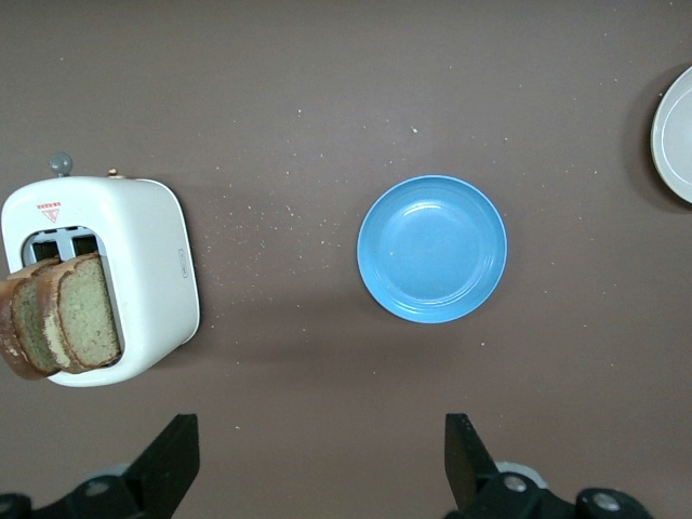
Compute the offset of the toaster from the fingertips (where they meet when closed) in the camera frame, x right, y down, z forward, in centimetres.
(-27.3, -10.9, 25.1)
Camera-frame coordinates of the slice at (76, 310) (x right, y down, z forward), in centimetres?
(-25.3, 4.3, 38.4)
